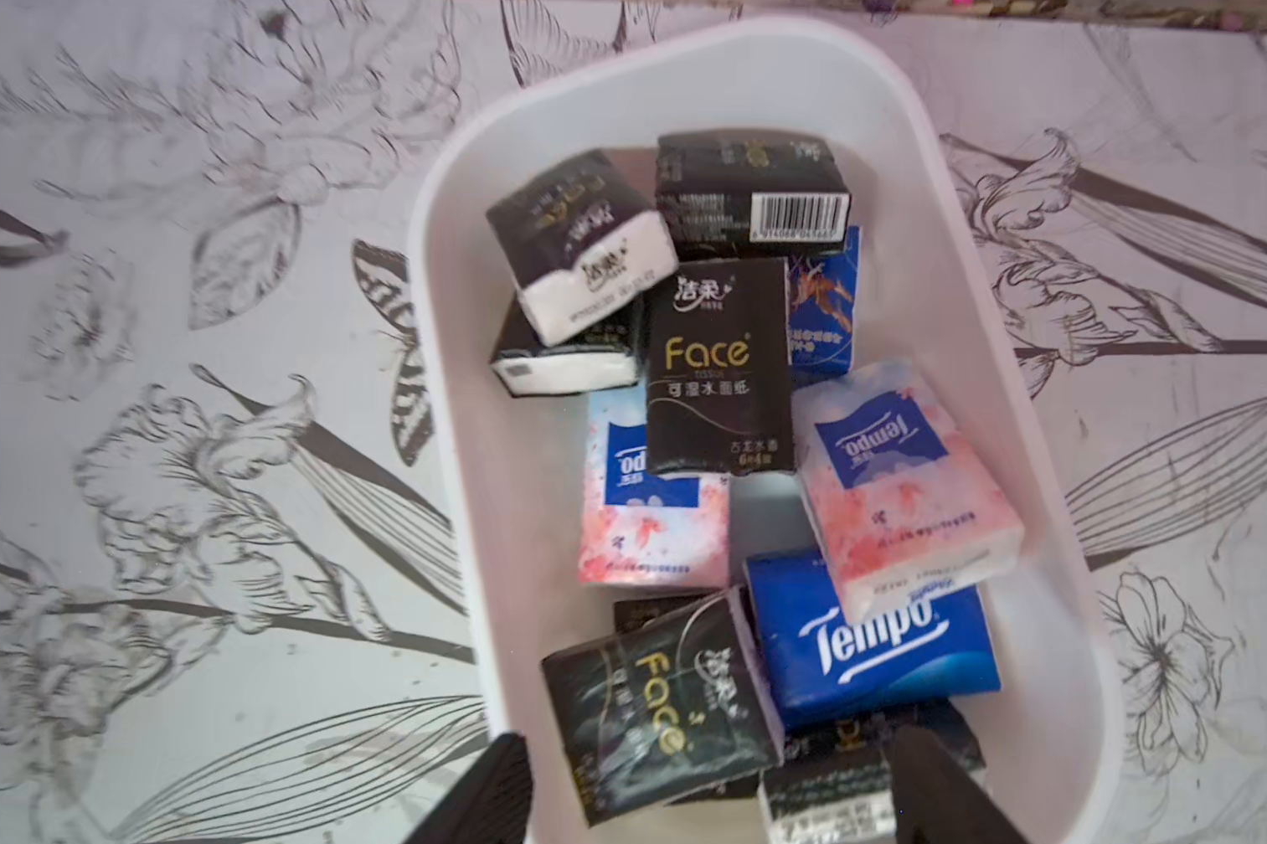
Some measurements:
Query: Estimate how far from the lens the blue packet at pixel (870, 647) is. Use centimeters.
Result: 18.1 centimeters
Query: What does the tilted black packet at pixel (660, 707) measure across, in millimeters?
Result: 63 millimeters
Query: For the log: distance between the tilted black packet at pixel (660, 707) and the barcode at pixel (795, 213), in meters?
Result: 0.149 meters
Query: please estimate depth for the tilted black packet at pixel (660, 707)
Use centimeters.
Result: 16.7 centimeters
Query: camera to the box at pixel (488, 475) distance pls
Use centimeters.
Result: 17.6 centimeters
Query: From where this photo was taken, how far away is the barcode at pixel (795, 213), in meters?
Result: 0.182 meters
